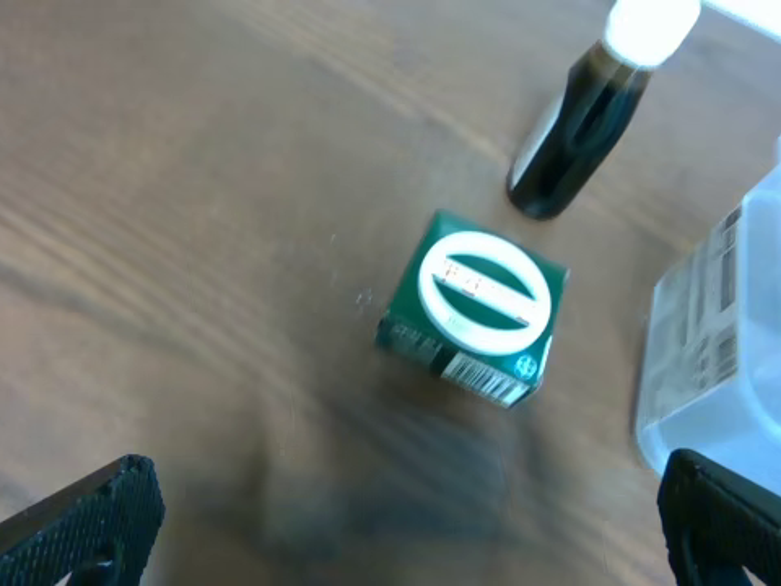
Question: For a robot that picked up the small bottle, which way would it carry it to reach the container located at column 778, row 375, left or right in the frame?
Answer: right

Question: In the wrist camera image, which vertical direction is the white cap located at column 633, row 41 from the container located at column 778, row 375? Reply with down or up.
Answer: up

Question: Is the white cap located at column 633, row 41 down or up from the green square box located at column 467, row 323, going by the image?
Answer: up

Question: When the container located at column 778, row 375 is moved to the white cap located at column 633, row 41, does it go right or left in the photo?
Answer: left

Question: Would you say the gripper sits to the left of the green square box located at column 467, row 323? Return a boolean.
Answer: true

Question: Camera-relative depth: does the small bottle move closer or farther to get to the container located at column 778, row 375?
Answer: closer

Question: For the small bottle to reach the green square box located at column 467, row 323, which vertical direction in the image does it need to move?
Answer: down

